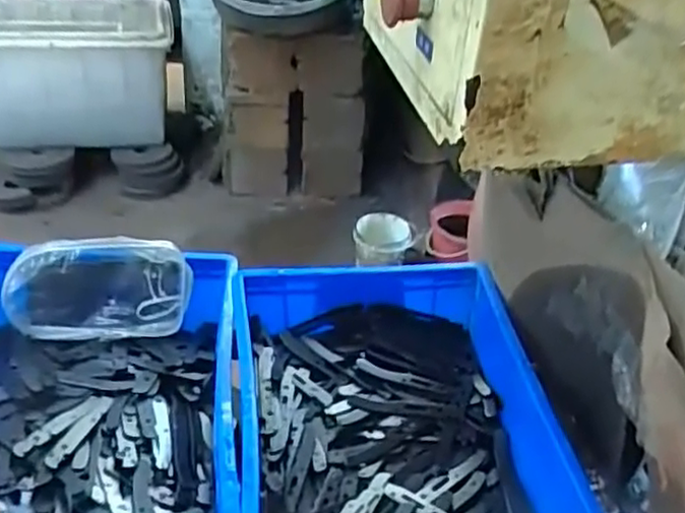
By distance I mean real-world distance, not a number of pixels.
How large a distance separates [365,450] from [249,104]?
1.632m

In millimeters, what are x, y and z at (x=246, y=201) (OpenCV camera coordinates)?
(-324, -185, 2372)

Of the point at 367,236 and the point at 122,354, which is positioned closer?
the point at 122,354

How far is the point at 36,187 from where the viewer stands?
2.157 metres

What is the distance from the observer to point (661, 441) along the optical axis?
1.664ft

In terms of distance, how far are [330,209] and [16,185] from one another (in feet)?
3.250

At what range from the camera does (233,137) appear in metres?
2.280

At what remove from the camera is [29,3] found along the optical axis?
79.35 inches

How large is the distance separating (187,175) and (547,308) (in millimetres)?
1758

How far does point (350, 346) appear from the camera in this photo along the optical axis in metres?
0.806

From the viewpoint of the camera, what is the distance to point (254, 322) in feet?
2.767

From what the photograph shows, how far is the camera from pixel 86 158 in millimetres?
2144

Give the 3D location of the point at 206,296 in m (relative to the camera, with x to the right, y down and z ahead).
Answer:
(-0.171, 0.050, 0.883)

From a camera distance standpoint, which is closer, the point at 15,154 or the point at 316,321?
the point at 316,321

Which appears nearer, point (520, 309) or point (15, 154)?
point (520, 309)

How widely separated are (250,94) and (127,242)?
140.3cm

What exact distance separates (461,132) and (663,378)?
0.733ft

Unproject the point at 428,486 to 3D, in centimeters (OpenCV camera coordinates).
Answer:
(8.5, 22.7, 69.3)

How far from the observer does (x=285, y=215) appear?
239.1cm

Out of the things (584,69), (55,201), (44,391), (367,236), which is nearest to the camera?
(584,69)

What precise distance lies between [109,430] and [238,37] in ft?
6.113

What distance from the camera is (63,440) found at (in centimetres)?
65.7

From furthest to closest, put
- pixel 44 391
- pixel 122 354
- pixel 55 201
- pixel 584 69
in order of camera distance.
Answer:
pixel 55 201
pixel 122 354
pixel 44 391
pixel 584 69
